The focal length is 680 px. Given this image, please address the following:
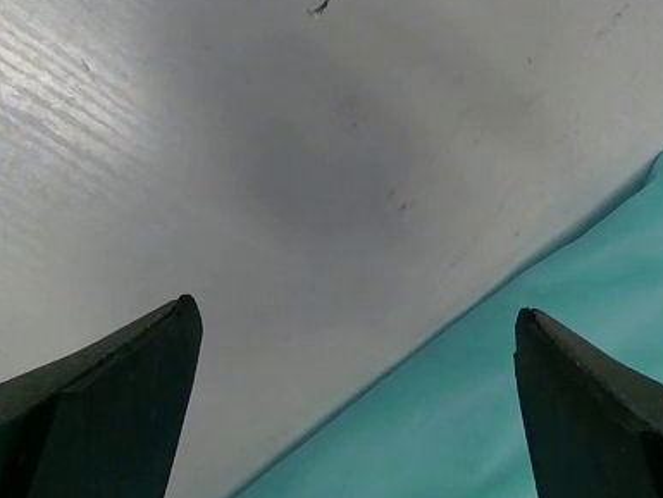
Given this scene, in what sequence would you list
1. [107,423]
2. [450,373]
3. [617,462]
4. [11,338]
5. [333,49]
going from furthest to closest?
[450,373] → [11,338] → [333,49] → [107,423] → [617,462]

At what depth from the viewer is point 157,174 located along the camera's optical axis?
23.4 cm

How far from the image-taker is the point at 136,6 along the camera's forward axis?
0.691 ft

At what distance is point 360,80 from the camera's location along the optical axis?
231mm

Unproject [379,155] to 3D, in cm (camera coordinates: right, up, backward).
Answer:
(1.8, 3.4, -24.4)

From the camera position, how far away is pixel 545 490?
122 mm

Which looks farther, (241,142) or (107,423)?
(241,142)

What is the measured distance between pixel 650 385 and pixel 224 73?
0.170 m

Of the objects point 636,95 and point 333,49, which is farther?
point 636,95

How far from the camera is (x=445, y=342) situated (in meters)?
0.281

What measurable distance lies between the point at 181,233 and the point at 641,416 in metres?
0.187

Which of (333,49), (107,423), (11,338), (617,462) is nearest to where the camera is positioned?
(617,462)

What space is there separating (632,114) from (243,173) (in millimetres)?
151

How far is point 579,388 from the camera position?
10.1cm

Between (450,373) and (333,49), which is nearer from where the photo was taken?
(333,49)

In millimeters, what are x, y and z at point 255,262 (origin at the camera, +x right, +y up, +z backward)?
(-28, -5, -254)

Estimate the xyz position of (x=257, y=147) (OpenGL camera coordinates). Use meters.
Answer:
(-0.025, 0.035, -0.236)

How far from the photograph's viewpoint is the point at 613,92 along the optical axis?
0.249 meters

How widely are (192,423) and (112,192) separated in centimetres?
10.3

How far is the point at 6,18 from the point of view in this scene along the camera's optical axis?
206 millimetres

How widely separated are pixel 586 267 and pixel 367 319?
3.78 inches

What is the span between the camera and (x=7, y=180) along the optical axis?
22.7 centimetres

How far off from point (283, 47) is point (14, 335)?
0.462ft
